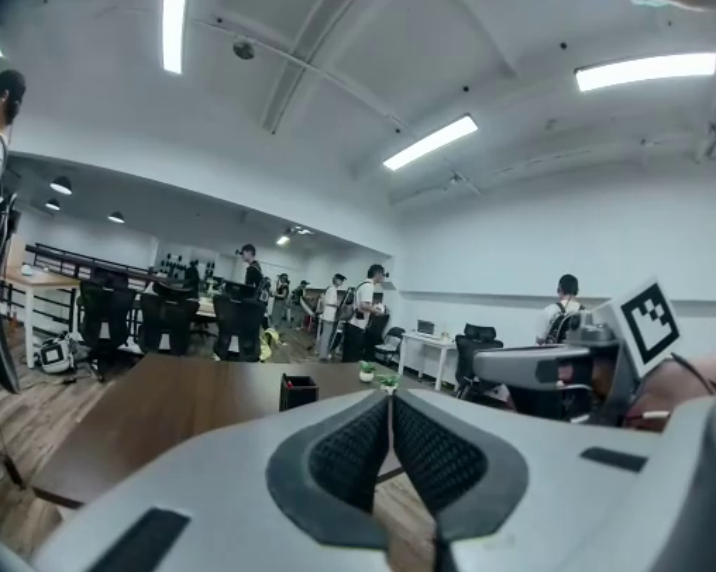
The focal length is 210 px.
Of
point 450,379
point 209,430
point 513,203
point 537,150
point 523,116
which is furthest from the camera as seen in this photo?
point 450,379

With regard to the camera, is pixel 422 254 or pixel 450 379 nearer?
pixel 450 379

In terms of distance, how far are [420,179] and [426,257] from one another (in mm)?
1329

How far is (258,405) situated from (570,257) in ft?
10.026

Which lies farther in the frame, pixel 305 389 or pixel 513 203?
pixel 513 203

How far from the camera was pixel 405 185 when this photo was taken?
3.514 m

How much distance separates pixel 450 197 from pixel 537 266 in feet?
5.981

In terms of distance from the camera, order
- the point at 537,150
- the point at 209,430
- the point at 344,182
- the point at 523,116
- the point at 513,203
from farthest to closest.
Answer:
the point at 344,182
the point at 513,203
the point at 537,150
the point at 523,116
the point at 209,430

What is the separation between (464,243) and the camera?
2.923 meters

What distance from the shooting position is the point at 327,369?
1082 mm

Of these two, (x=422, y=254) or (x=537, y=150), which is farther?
(x=422, y=254)

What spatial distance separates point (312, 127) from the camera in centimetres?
265.2

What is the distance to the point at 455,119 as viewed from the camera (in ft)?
4.974

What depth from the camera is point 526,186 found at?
2.190 meters

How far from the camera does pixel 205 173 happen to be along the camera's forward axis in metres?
2.360

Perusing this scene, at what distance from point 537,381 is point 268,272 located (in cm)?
576.4

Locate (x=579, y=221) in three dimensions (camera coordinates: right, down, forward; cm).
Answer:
(255.5, -75.4, 163.9)

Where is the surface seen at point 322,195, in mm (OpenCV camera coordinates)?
(-593, -1443, 3243)

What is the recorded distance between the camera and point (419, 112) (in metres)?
2.027

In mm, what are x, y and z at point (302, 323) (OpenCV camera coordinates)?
(-1598, 1065, 6030)

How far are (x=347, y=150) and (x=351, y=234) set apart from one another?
1373 mm

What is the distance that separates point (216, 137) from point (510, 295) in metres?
4.514

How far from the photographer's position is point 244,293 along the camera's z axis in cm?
186.5
